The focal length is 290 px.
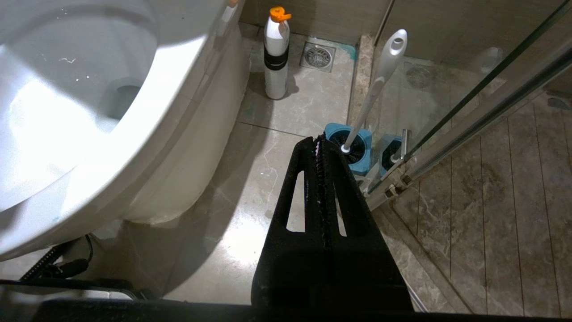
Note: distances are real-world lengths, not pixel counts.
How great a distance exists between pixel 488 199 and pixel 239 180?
2.134ft

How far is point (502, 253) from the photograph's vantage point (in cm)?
69.5

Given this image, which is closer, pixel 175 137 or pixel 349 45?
pixel 175 137

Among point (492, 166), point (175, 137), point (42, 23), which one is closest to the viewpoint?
point (175, 137)

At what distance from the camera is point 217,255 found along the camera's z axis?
26.37 inches

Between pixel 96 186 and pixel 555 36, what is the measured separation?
41.5 centimetres

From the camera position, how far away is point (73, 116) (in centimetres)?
51.3

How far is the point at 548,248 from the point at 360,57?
69.9 centimetres

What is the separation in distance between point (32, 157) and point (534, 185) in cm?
112.6

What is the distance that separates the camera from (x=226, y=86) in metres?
0.689

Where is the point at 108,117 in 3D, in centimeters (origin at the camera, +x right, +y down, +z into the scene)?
(-34.0, -8.4, 54.4)

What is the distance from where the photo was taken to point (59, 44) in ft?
1.605

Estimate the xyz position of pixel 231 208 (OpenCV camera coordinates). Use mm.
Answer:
(-138, 116, 713)

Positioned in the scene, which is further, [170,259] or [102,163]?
[170,259]

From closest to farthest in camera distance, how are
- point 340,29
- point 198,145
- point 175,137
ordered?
point 175,137 < point 198,145 < point 340,29

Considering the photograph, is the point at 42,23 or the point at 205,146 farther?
the point at 205,146

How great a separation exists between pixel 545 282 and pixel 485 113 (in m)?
0.689

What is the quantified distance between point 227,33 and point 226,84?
23.3 centimetres

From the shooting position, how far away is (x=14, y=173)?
0.428 metres

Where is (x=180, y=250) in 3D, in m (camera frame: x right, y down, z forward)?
(-0.251, 0.208, 0.671)

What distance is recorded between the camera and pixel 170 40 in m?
0.384

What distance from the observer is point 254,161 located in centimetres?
76.6

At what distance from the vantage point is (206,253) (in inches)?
26.39
